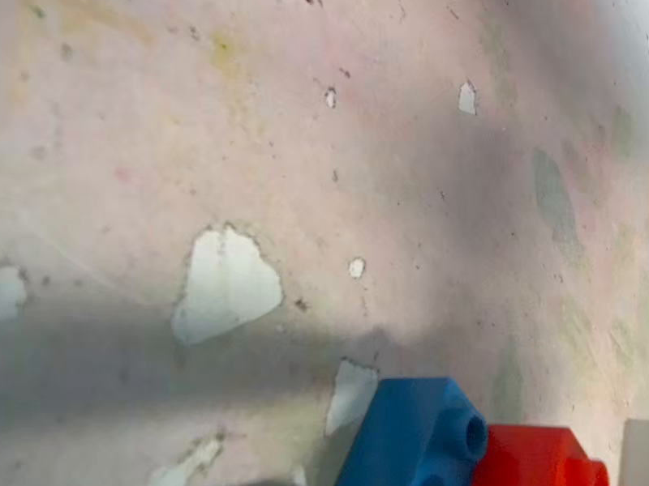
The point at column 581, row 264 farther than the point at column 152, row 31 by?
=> About 4.2 inches
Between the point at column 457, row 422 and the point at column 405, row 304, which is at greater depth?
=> The point at column 405, row 304
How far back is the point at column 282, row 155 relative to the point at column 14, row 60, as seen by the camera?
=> About 1.0 inches
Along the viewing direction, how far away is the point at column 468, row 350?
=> About 5.5 inches
